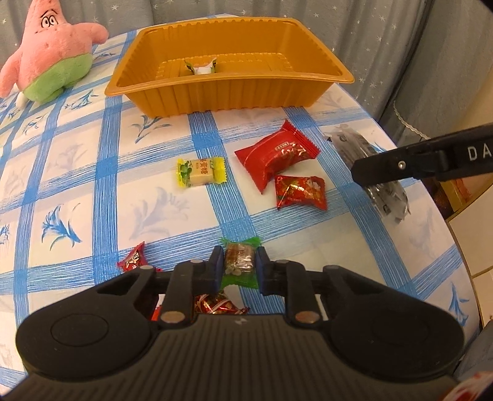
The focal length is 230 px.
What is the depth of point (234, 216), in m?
0.193
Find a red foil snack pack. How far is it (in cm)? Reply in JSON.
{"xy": [286, 146], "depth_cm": 19.5}
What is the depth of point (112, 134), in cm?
24.7
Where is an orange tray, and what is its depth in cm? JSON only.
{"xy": [271, 61], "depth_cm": 33.6}
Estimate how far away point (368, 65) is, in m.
0.905
